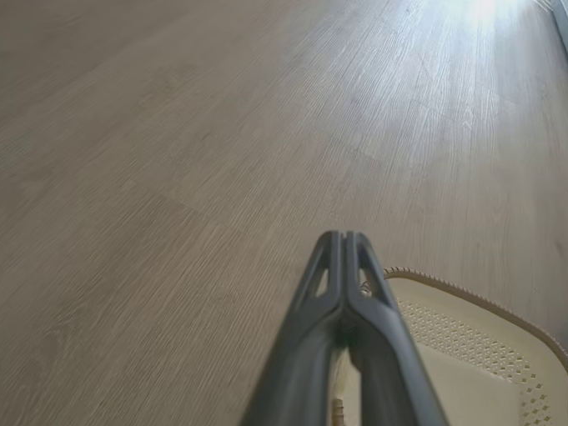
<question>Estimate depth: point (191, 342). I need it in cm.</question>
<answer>52.6</answer>
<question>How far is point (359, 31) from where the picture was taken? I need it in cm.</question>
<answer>118.3</answer>
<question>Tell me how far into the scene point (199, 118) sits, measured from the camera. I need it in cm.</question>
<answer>76.8</answer>
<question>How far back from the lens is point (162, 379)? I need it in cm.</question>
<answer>49.2</answer>
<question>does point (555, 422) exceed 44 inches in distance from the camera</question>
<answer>no</answer>
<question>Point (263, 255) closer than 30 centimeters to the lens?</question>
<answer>no</answer>
